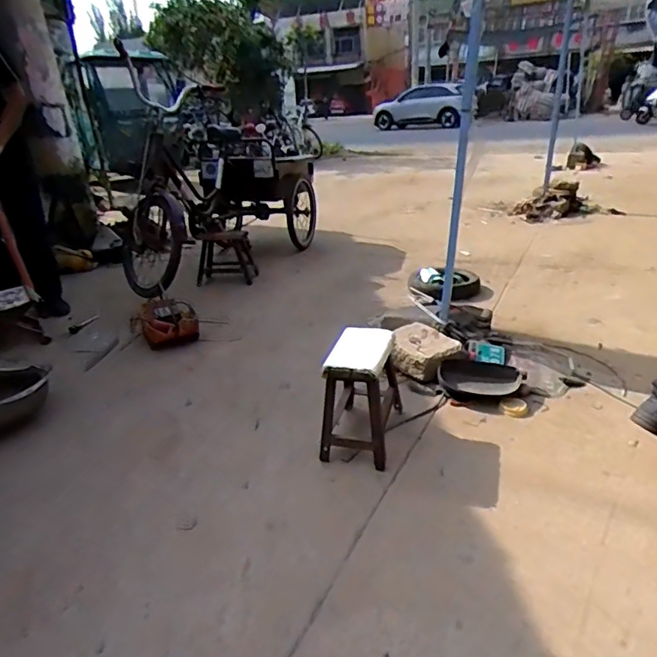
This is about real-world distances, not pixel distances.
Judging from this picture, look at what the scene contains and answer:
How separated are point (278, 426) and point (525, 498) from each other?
664mm

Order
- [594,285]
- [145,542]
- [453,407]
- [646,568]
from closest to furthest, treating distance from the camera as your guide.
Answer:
[646,568] < [145,542] < [453,407] < [594,285]

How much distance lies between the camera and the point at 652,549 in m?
0.93

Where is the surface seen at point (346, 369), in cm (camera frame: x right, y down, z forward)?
(4.1, 9.5, 118.5)

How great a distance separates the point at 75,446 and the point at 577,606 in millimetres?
1215

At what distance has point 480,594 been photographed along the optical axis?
88.5 cm

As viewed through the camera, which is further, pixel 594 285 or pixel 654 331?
pixel 594 285

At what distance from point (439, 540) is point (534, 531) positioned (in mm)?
191

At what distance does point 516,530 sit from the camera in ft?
3.31

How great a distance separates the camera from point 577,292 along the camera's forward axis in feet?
6.97

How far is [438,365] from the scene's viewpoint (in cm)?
151.3

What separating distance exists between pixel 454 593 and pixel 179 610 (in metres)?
0.48

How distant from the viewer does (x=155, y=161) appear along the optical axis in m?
2.29

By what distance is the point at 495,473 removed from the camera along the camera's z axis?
45.89 inches

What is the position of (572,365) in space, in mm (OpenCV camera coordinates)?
(760, 117, 1587)

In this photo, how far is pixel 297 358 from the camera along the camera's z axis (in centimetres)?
178.9

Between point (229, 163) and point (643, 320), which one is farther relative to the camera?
point (229, 163)

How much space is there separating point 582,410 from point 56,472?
137.4 centimetres

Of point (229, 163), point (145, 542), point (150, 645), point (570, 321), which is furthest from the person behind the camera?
point (229, 163)

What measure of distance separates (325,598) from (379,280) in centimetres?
168.7

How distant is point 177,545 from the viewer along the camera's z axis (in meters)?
1.05

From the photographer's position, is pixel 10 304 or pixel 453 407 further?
pixel 10 304

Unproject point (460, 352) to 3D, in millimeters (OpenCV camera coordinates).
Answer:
(406, 76, 1574)
